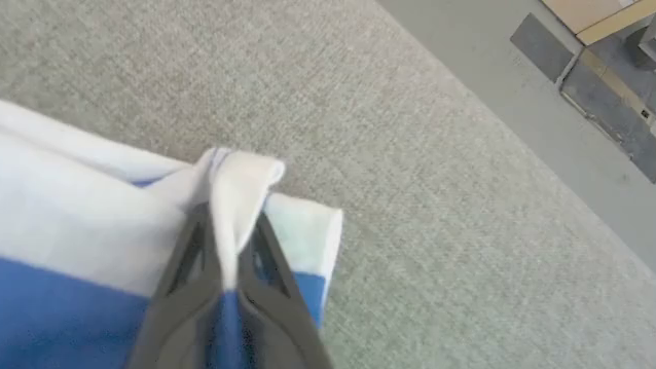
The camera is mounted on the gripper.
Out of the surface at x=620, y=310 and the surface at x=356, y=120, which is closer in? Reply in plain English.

Between the surface at x=620, y=310 and the surface at x=356, y=120, the one closer to the camera is the surface at x=356, y=120.

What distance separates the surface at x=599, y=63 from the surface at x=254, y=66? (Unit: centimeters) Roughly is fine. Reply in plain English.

A string stretched from the surface at x=599, y=63 to the surface at x=254, y=66 would measure 65 centimetres.

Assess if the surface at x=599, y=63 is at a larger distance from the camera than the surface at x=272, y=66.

Yes.

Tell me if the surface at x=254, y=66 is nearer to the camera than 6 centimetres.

No.

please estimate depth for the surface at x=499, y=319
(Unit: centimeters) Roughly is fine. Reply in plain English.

The surface at x=499, y=319 has a depth from the camera of 13 centimetres.

